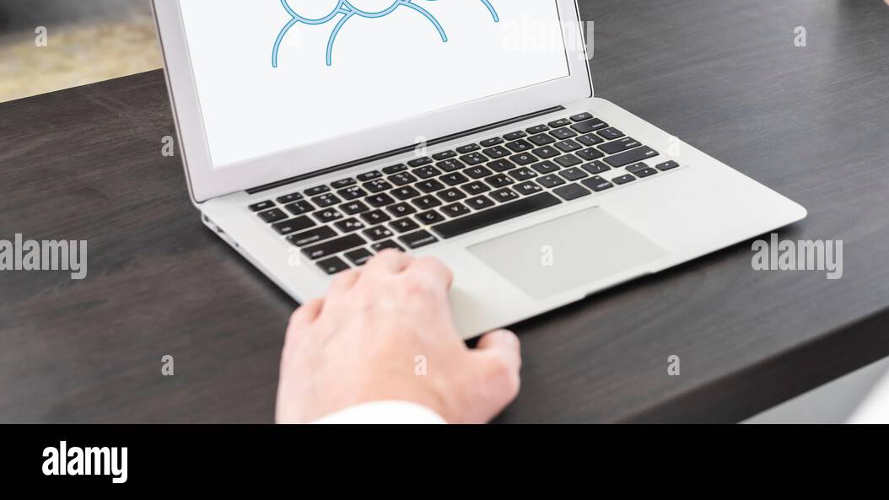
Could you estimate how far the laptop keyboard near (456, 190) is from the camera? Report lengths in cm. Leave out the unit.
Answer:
117.7
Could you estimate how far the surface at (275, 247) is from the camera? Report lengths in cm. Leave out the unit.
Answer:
111.4
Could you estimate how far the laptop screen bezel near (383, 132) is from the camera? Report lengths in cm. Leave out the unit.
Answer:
122.0
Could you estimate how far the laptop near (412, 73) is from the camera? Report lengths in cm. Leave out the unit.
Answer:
124.2
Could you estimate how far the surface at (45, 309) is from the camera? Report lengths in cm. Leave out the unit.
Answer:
107.5
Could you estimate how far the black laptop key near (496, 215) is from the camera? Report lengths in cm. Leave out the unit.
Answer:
115.4
